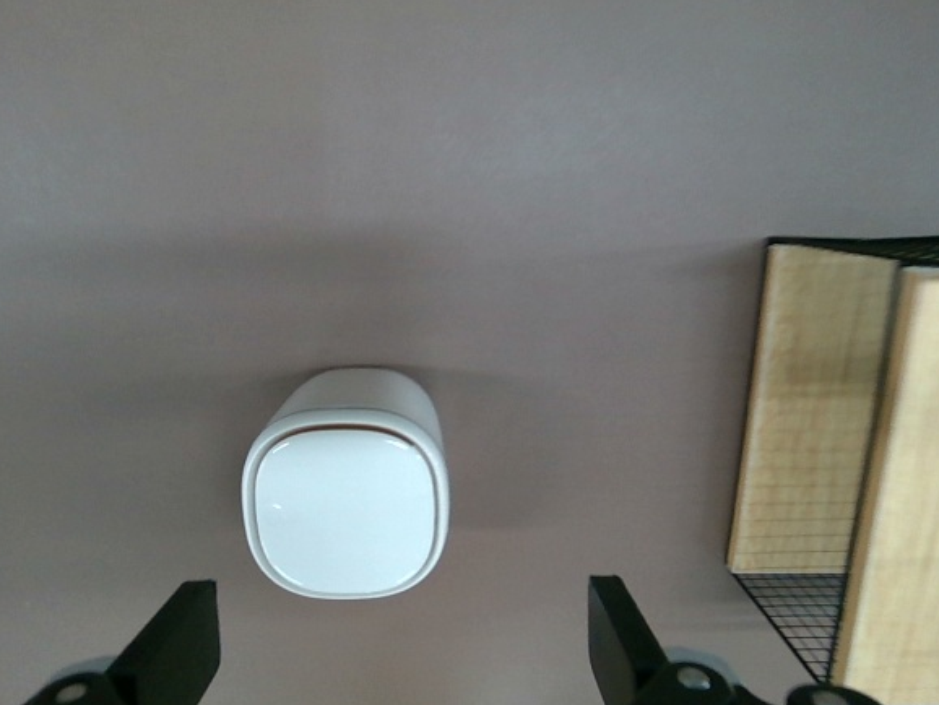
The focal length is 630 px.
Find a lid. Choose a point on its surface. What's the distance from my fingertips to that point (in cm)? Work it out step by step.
Where the fingertips would meet: pixel (409, 573), depth: about 15.5 cm
Lid: pixel (346, 502), depth: about 39.6 cm
Forward = object depth - fingertip depth = 39.6 - 15.5 = 24.1 cm
Right of the fingertips: about -5.5 cm
Down from the fingertips: about 3.8 cm
Straight-line distance = sqrt(forward^2 + right^2 + down^2) = sqrt(24.1^2 + (-5.5)^2 + 3.8^2) = 25.0 cm
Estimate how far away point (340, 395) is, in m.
0.424
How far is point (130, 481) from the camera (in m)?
0.538
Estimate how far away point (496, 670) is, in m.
0.596
